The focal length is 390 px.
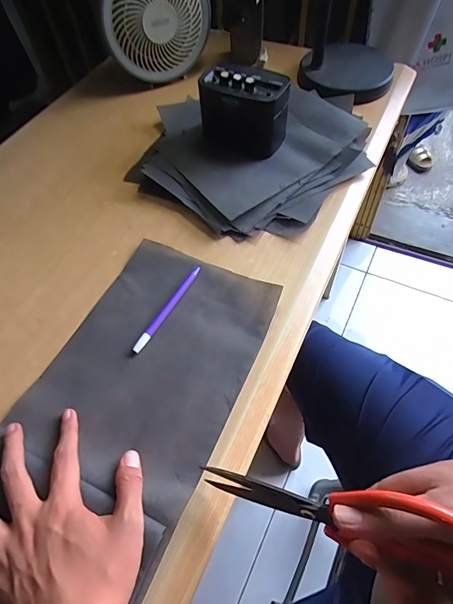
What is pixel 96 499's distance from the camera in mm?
336

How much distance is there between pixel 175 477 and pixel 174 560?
0.065 m

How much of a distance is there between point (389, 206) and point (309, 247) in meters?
1.319

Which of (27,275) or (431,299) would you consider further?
(431,299)

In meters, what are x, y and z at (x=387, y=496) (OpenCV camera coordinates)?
(0.102, 0.123, 0.244)

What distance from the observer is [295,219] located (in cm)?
52.4

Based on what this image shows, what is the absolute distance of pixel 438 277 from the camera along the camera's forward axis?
1391 millimetres

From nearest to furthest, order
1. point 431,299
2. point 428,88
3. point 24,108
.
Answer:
point 428,88
point 24,108
point 431,299

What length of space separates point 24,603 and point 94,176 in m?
0.536

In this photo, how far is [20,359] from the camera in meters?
0.436

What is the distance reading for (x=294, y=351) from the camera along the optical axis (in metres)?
0.434

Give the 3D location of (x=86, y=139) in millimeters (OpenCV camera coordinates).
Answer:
(-241, -281, 667)

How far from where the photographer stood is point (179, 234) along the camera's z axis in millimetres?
531

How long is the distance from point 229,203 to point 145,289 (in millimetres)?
168

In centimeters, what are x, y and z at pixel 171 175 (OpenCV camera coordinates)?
(-8.1, -18.8, 57.3)

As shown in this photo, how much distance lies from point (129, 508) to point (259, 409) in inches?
6.01

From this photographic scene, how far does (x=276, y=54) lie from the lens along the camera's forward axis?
0.777m

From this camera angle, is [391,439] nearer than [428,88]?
Yes

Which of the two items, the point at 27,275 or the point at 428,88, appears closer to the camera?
the point at 27,275

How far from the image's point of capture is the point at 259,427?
39.2 centimetres

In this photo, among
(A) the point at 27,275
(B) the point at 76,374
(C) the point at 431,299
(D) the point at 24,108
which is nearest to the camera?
(B) the point at 76,374

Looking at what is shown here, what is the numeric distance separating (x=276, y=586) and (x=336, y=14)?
54.88 inches

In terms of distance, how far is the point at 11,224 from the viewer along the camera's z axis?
1.826 ft
